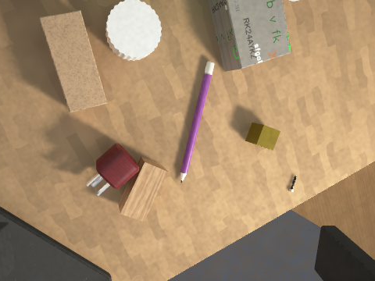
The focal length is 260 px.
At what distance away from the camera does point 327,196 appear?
4.780 feet

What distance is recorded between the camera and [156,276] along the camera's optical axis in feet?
0.94

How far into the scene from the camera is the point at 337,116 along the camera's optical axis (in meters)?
0.33

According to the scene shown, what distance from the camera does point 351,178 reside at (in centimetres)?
148.9

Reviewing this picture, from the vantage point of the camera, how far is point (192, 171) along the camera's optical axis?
278 mm

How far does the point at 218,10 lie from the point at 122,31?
9.1cm

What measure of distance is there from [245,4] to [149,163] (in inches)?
6.39

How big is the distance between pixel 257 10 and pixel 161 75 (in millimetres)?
101

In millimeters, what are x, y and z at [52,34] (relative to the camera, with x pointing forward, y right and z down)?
(188, -101, -79)

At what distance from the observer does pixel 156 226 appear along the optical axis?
0.28 metres

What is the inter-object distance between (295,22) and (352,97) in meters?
0.12

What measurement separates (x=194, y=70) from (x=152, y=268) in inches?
8.44

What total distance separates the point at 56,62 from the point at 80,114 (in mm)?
54

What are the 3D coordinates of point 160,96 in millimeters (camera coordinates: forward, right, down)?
(252, -27, -43)

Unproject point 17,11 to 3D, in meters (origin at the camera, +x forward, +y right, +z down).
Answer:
(0.201, -0.137, -0.104)

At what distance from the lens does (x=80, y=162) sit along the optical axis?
23.8cm

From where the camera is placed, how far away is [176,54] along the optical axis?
250 millimetres

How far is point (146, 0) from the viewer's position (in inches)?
9.17
